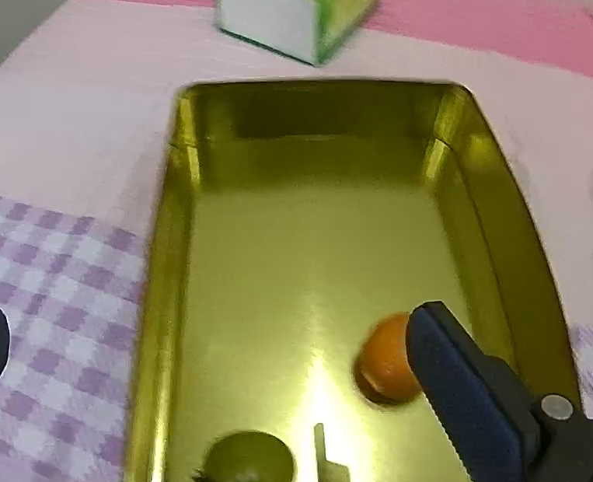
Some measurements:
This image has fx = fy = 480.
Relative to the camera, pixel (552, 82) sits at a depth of 35 cm.
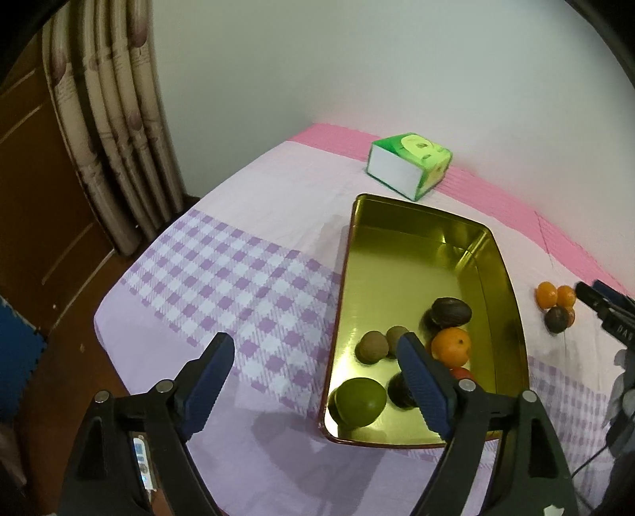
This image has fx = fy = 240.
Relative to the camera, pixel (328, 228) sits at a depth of 28 cm.
